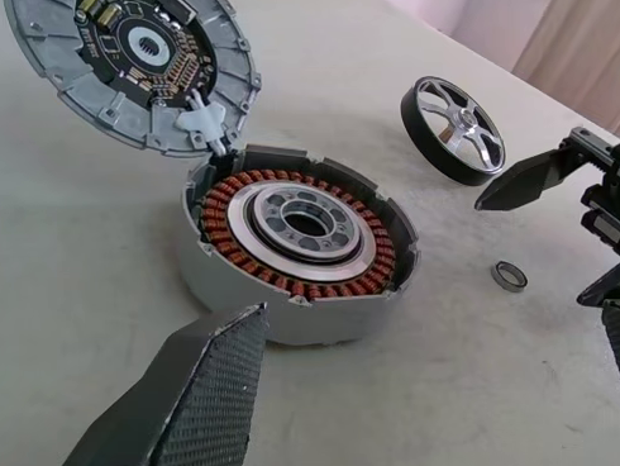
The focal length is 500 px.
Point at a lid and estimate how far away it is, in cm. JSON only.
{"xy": [143, 51], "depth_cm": 16.5}
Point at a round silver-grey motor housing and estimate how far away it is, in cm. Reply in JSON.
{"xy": [261, 212], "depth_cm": 18.8}
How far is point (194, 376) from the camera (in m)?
0.069
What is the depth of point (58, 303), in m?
0.151
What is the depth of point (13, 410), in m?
0.126
